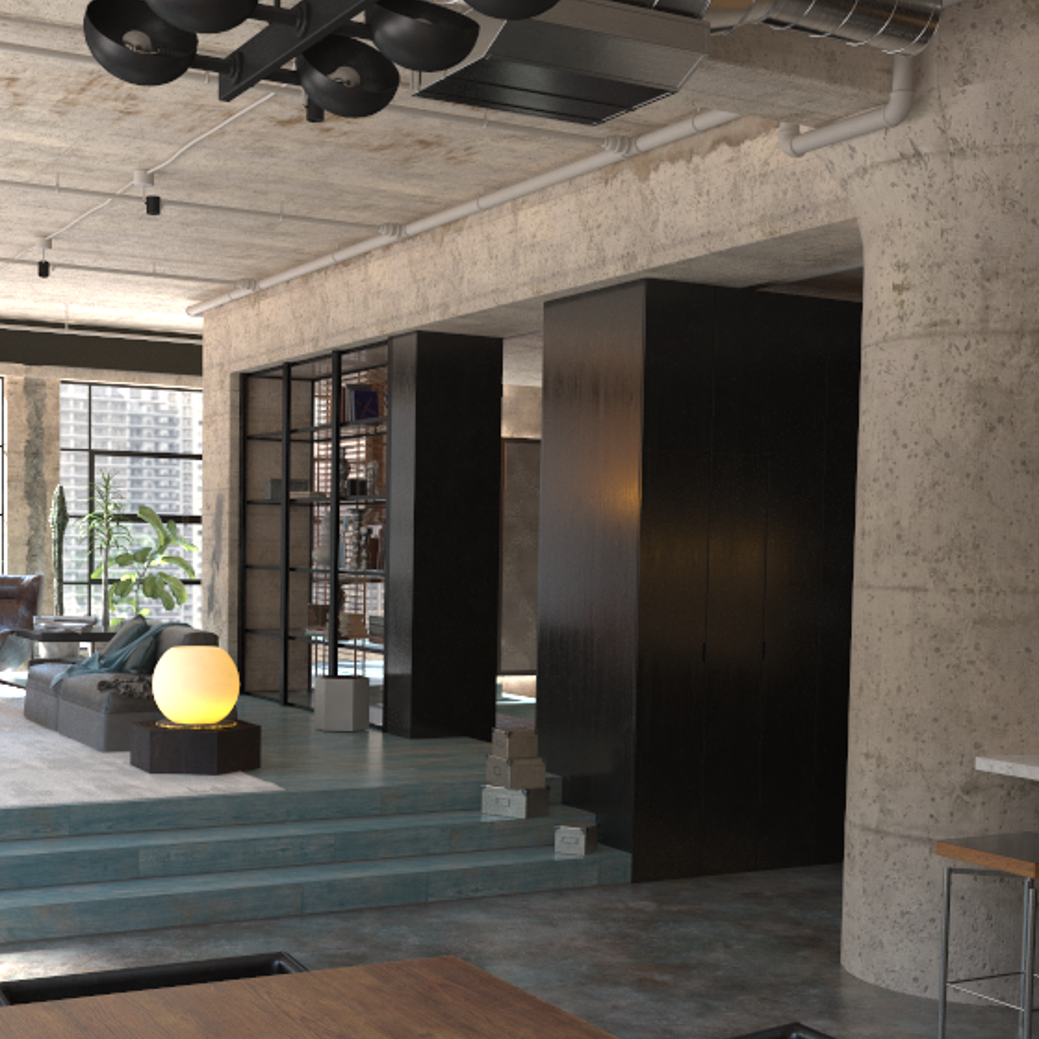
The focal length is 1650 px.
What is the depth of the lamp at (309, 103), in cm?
681.9
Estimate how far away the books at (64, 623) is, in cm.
1162.6
